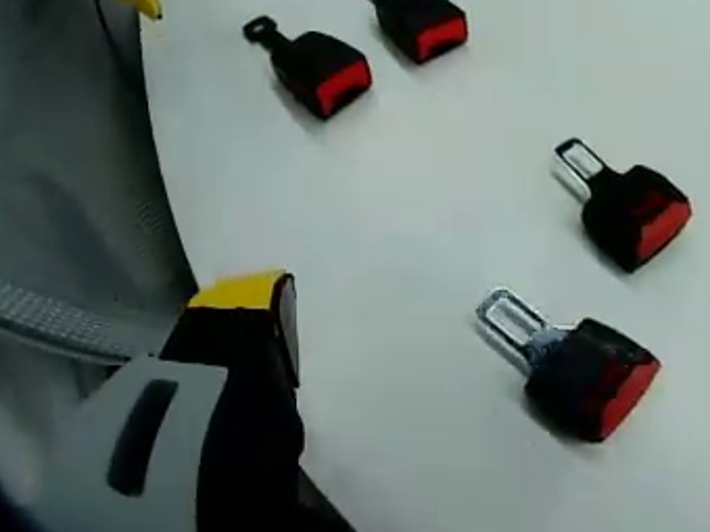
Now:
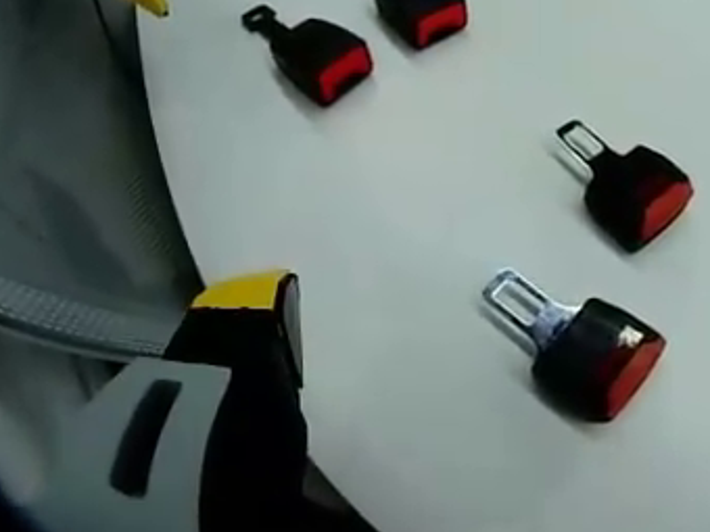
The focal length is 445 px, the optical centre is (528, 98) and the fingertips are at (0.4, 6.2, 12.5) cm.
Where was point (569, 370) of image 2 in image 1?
[562, 390]
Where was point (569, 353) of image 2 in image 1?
[562, 373]
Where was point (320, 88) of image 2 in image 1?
[319, 101]
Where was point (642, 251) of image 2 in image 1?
[639, 271]
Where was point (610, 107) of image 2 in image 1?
[610, 124]
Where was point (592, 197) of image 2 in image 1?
[589, 216]
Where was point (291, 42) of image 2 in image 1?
[291, 54]
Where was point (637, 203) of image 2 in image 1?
[635, 222]
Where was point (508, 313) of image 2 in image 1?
[502, 332]
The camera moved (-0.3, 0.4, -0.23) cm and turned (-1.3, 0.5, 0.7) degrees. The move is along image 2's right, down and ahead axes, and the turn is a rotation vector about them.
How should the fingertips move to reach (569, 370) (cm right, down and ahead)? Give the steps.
Match in image 1: (562, 390)
Lens distortion: too large to triangulate
Depth by eye ≈ 16.7 cm
Right of the camera ≈ 1.8 cm
Down from the camera ≈ 11.9 cm
From the fingertips = (right, down, depth) − fingertips = (1.8, 11.9, 16.7) − (0.4, 6.2, 12.5) = (1.4, 5.7, 4.2) cm
Would the fingertips close on that exact spot? no
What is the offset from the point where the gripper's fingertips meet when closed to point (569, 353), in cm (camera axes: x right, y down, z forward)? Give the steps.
Match in image 1: (562, 373)
Lens distortion: too large to triangulate
Depth by eye ≈ 17.1 cm
Right of the camera ≈ 1.8 cm
Down from the camera ≈ 11.2 cm
From the fingertips = (right, down, depth) − fingertips = (1.8, 11.2, 17.1) − (0.4, 6.2, 12.5) = (1.4, 5.0, 4.6) cm
Would the fingertips close on that exact spot? no
